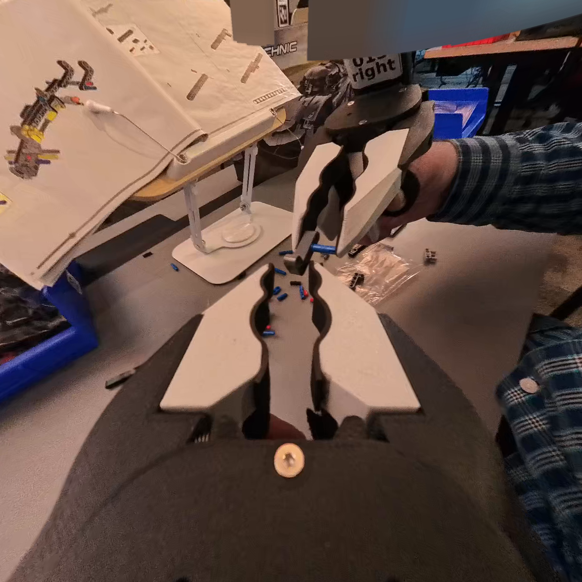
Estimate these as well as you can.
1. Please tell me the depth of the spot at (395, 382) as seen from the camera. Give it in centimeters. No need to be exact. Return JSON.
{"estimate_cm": 7}
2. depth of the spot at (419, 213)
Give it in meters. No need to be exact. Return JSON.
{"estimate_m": 0.25}
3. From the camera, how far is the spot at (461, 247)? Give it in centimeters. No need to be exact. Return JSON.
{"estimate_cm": 37}
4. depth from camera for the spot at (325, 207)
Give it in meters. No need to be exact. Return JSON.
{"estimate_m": 0.18}
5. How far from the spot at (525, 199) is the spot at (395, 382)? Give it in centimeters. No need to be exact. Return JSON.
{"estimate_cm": 29}
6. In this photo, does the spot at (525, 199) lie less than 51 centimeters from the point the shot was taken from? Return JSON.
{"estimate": true}
